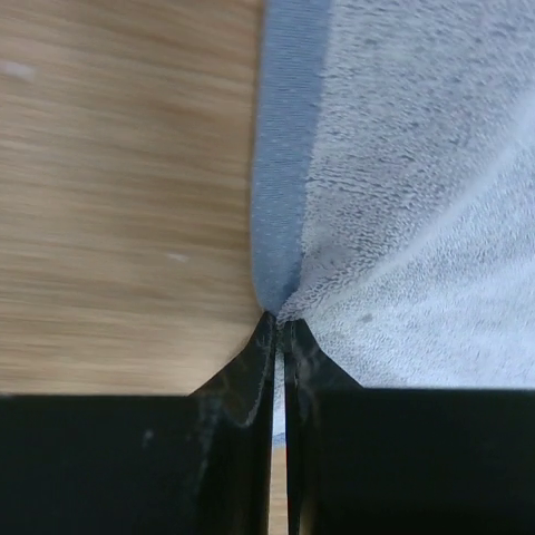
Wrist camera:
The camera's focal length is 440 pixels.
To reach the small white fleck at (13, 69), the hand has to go left.
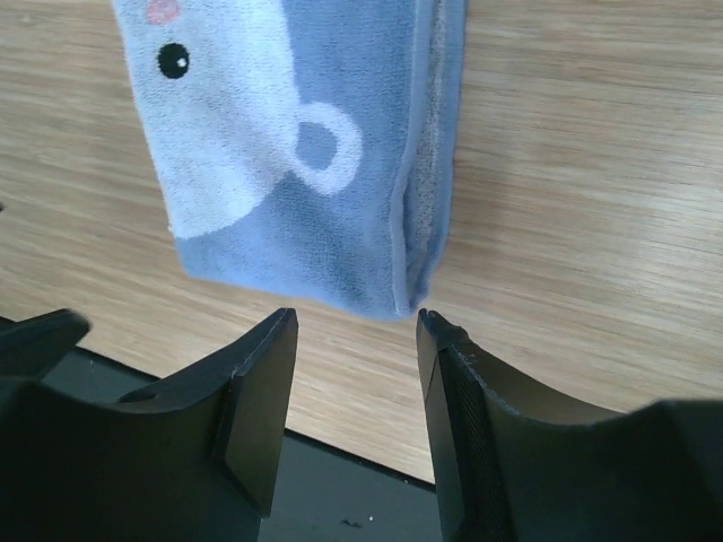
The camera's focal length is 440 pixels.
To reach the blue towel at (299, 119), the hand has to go left.
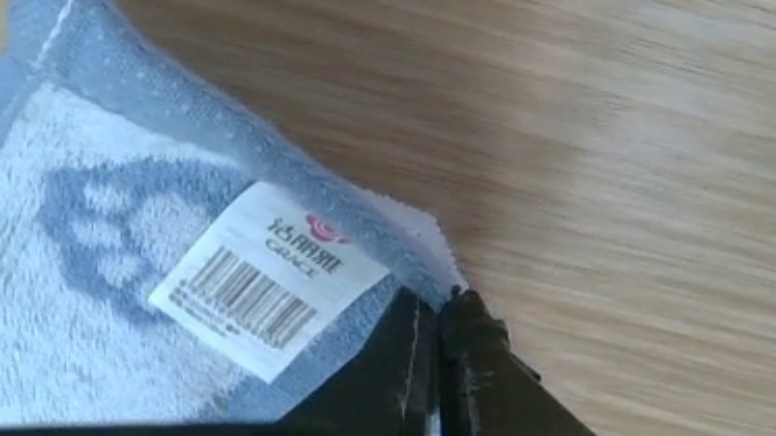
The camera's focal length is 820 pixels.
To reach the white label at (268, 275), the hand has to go left.
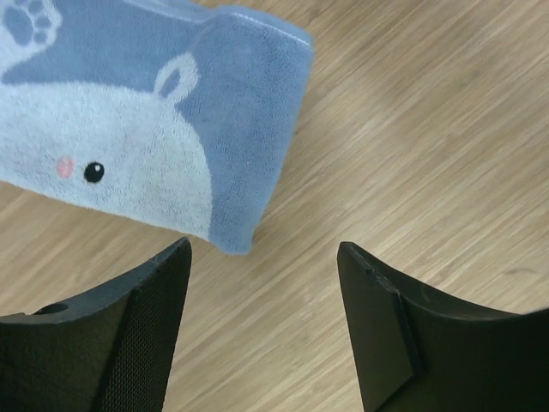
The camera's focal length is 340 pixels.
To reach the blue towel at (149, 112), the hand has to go left.
